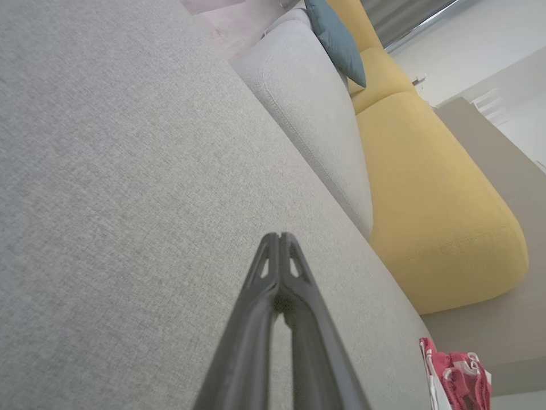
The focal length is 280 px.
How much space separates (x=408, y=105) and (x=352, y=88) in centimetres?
61.4

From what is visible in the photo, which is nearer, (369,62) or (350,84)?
(350,84)

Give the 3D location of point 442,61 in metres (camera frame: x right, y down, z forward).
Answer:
(1.319, -1.122, 2.143)

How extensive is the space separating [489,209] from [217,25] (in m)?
1.434

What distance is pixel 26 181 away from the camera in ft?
0.440

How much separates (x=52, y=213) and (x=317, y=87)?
2.615 ft

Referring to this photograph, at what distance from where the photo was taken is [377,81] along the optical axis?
1.731 meters

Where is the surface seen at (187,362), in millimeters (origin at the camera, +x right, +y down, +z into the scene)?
(-50, 93, 159)

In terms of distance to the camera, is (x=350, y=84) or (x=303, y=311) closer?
(x=303, y=311)

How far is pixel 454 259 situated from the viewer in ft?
2.319

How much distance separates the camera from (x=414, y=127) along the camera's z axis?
3.817 ft

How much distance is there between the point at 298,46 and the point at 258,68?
39.6cm

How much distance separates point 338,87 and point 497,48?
1.440 metres

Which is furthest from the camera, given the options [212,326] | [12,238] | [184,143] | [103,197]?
[184,143]

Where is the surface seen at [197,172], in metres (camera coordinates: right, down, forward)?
(-0.061, -0.026, 0.227)

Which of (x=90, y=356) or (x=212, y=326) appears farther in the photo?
(x=212, y=326)

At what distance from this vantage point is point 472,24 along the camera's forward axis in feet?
7.421

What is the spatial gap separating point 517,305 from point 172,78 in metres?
1.025

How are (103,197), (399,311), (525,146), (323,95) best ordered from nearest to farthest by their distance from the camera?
(103,197), (399,311), (323,95), (525,146)

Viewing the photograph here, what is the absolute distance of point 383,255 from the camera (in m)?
0.798

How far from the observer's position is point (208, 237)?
207mm

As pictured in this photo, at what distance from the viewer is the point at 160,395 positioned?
5.63 inches

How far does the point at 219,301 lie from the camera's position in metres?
0.192
